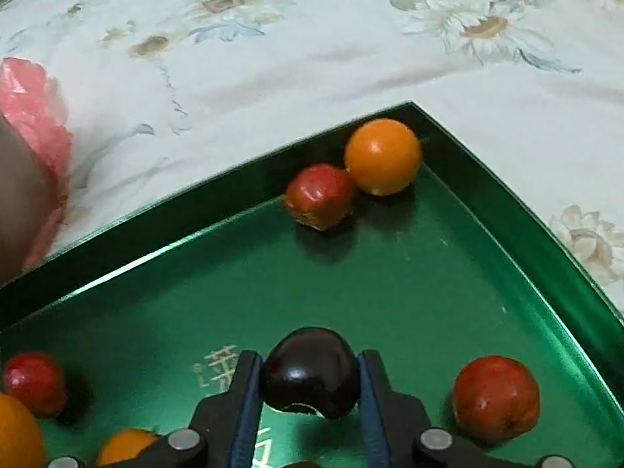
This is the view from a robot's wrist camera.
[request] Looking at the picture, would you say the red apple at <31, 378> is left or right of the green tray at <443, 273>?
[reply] Left
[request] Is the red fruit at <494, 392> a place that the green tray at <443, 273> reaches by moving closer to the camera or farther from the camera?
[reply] Closer
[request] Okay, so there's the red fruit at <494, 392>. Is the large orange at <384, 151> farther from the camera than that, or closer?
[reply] Farther
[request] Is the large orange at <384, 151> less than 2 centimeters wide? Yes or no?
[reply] No
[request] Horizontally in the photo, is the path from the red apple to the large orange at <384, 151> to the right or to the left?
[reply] Right
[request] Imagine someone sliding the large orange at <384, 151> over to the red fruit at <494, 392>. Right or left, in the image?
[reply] Right
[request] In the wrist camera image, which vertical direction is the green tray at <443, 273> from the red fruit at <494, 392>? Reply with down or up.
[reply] Up
